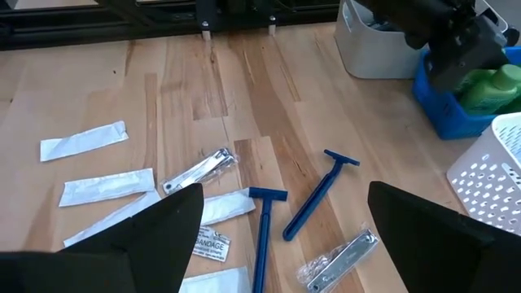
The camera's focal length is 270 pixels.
The straight-line distance between the gripper tips and the bottle at column 492, row 93 is 11 inches.
The depth of the blue basket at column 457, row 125 is 12 inches.
